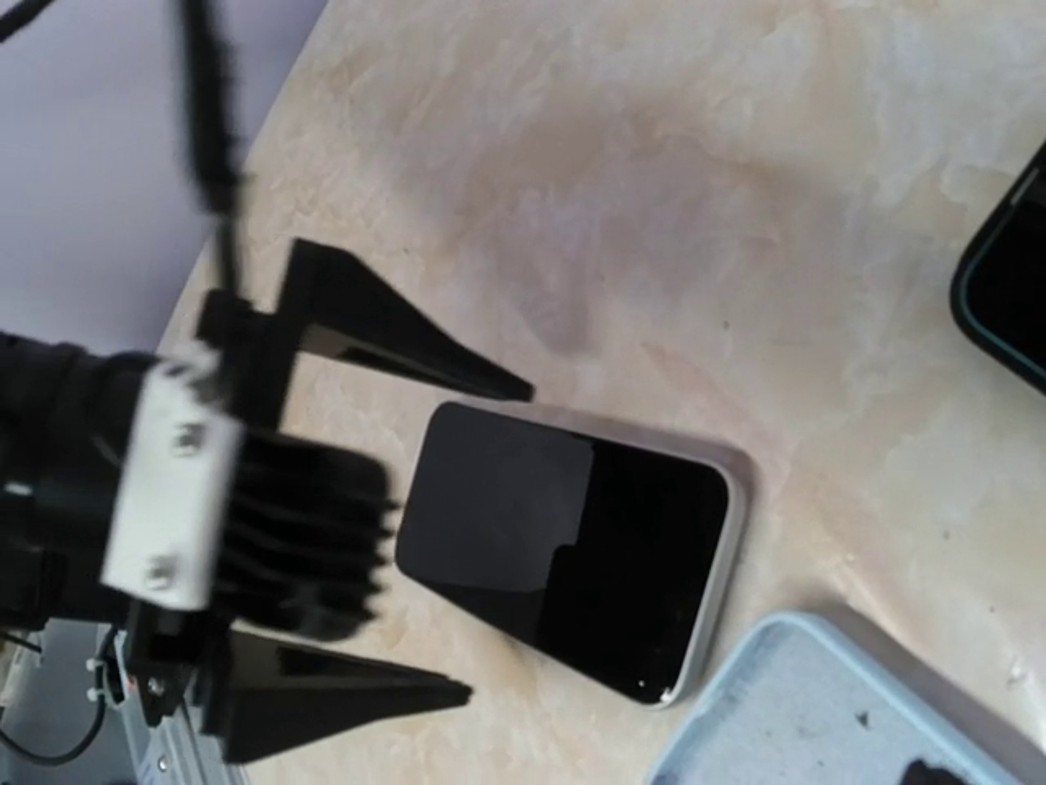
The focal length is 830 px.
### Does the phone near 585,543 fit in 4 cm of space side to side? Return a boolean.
false

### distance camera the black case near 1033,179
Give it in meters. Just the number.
0.172

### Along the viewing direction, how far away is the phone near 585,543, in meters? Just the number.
0.253

